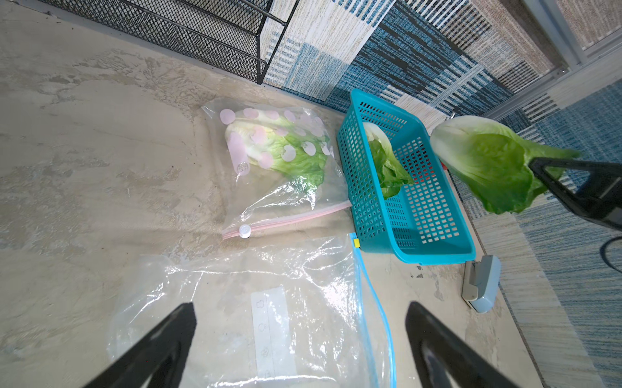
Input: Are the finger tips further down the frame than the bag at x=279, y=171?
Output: yes
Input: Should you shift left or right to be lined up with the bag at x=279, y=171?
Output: left
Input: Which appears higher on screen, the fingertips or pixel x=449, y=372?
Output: the fingertips
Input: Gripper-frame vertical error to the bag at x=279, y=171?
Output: down: 53 mm
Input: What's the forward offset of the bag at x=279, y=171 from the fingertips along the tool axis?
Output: 272 mm
